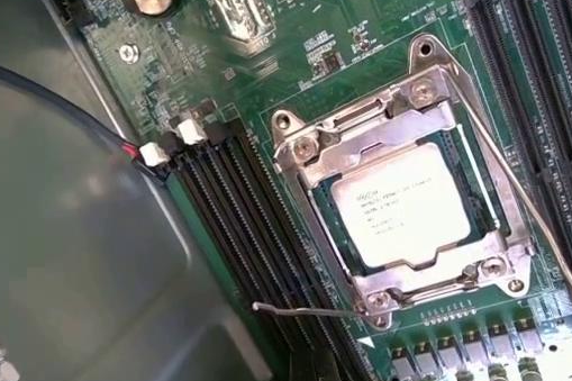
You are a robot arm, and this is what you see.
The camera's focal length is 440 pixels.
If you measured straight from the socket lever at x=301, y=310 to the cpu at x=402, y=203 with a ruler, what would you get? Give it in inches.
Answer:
2.7 inches
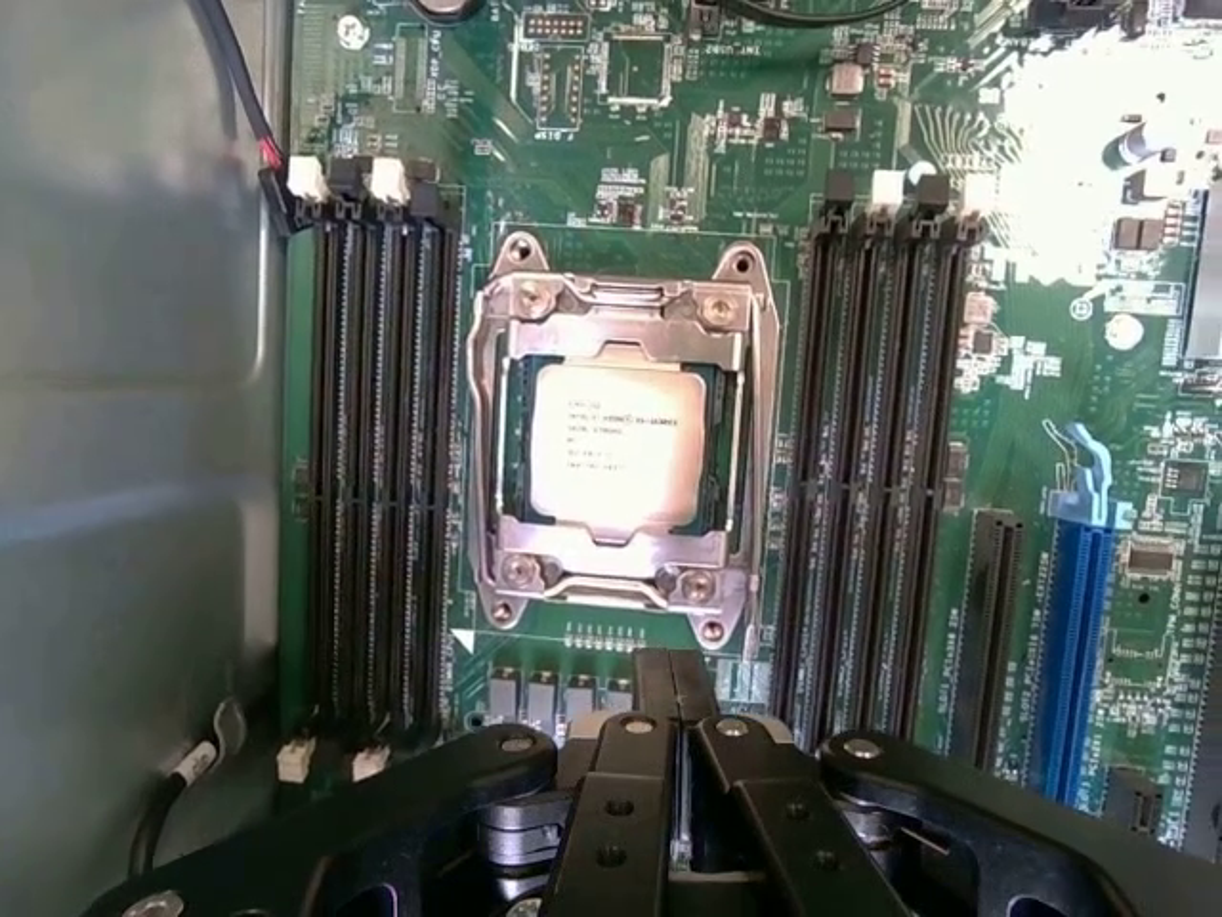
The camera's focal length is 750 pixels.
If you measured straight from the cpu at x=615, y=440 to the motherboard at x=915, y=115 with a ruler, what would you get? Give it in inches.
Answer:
4.2 inches
